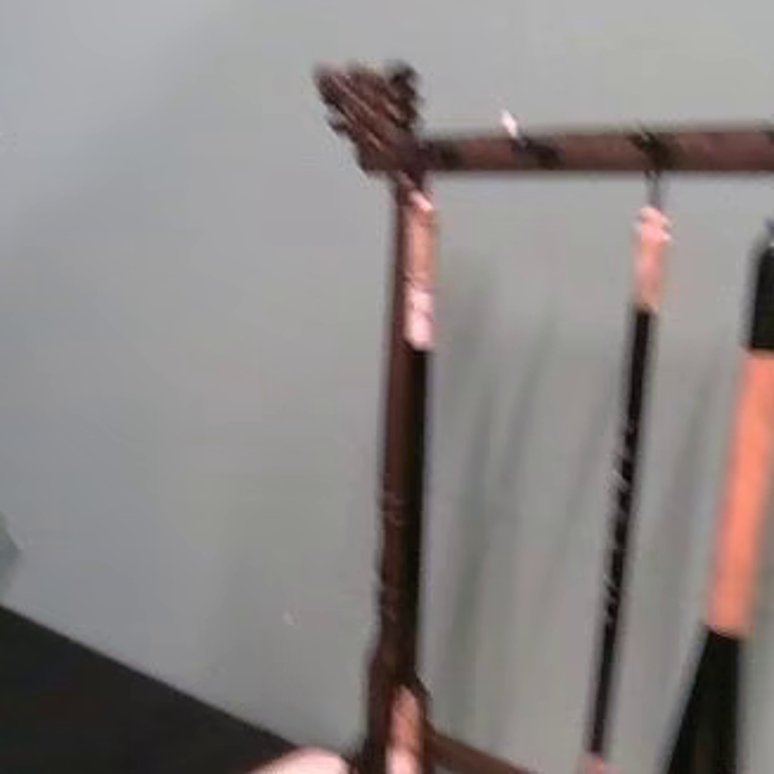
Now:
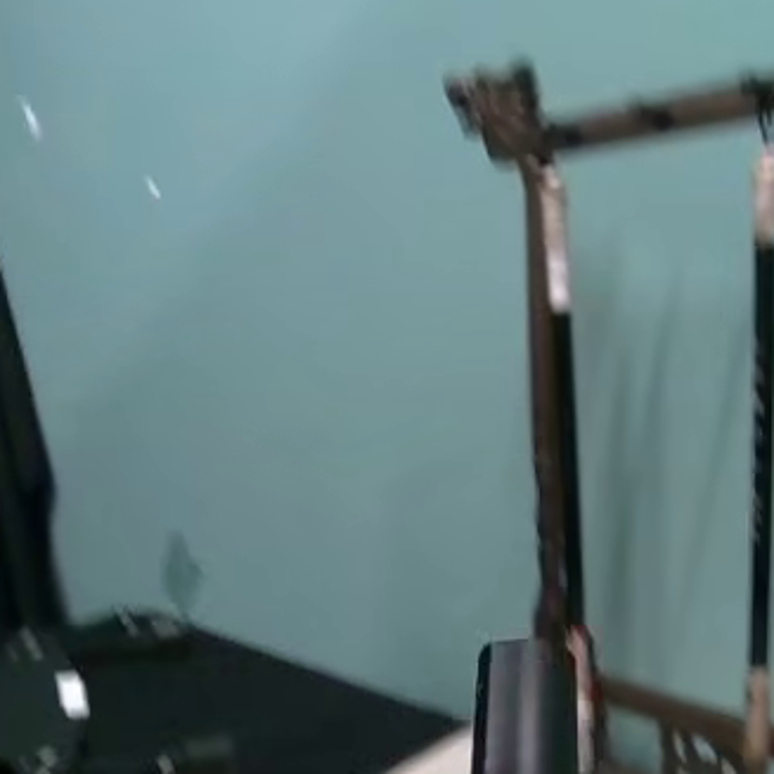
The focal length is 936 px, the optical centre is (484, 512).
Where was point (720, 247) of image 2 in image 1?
[600, 288]
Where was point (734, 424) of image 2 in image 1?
[596, 480]
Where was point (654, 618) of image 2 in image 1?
[496, 666]
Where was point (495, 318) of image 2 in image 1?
[359, 333]
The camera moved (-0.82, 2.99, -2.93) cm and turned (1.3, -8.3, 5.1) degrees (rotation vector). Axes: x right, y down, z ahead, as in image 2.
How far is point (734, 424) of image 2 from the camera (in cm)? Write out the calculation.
Same point in image 1: (596, 480)
Lens distortion: small
With the camera's turn undone = (596, 480) rotated by (-1.3, 8.3, -5.1) degrees = (734, 484)
Disparity in y = 484 - 424 = 60 px
Pixels from centre = 484 - 512 = -28 px
Depth = (focal length * move down - pixels from centre * move ahead) / disparity = (936 * 2.99 - (-28) * (-2.93)) / 60 = (2798.64 - 82.04) / 60 = 2716.6 / 60 = 45.3 cm
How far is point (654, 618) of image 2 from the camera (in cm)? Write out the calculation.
Same point in image 1: (496, 666)
Lens distortion: small
With the camera's turn undone = (496, 666) rotated by (-1.3, 8.3, -5.1) degrees = (648, 682)
Disparity in y = 682 - 618 = 64 px
Pixels from centre = 682 - 512 = 170 px
Depth = (focal length * move down - pixels from centre * move ahead) / disparity = (936 * 2.99 - 170 * (-2.93)) / 64 = (2798.64 - (-498.1)) / 64 = 3296.74 / 64 = 51.5 cm
